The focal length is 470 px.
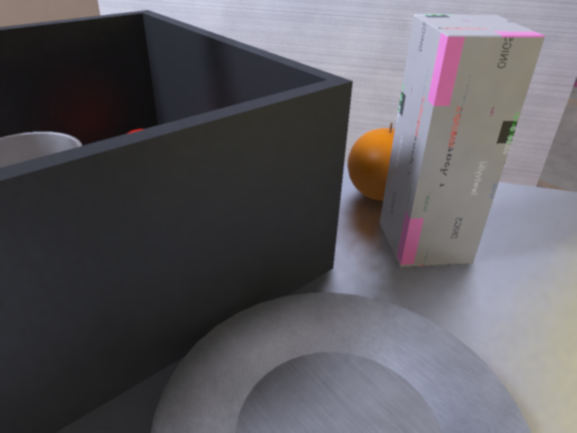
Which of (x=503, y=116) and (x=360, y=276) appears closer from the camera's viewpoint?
(x=503, y=116)

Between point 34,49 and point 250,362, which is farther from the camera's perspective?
point 34,49

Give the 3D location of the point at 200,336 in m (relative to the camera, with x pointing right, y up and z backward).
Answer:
(-0.063, -0.087, -0.340)

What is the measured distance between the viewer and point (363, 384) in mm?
318

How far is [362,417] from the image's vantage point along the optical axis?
29.8cm

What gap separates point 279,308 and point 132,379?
11.3 cm

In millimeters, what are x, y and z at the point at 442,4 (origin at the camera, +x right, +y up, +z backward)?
(259, 357, -796)

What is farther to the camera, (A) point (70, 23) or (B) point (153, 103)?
(B) point (153, 103)

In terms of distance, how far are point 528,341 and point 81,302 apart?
316 millimetres

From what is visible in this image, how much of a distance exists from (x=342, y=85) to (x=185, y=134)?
0.123 metres

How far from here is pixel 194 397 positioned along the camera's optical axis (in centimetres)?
29.6

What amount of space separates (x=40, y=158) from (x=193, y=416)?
0.172 meters

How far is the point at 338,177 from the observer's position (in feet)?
1.205

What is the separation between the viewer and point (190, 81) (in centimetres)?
47.3

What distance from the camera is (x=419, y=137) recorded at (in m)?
0.370

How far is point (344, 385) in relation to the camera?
1.039 feet

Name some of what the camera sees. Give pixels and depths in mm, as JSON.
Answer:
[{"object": "box", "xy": [453, 133], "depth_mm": 356}]

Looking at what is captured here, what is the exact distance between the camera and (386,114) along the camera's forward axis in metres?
0.919
